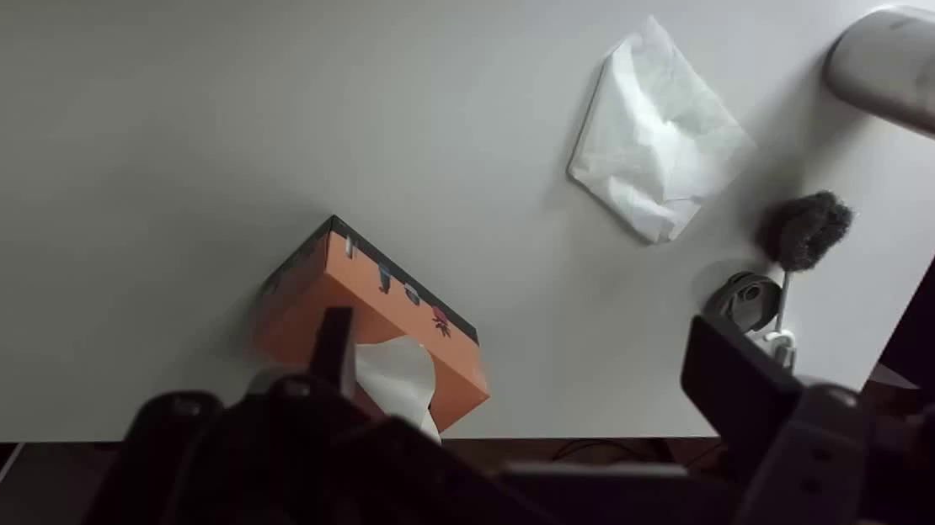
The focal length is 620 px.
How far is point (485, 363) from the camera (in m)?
0.81
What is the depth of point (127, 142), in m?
0.61
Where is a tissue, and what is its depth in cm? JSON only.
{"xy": [664, 145], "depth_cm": 64.7}
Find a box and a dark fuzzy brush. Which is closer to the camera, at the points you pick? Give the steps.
Box: at (339, 274), depth ≈ 58.4 cm
Dark fuzzy brush: at (806, 224), depth ≈ 65.9 cm
Comparison: 58.4 < 65.9
Closer to the camera: box
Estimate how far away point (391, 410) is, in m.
0.57
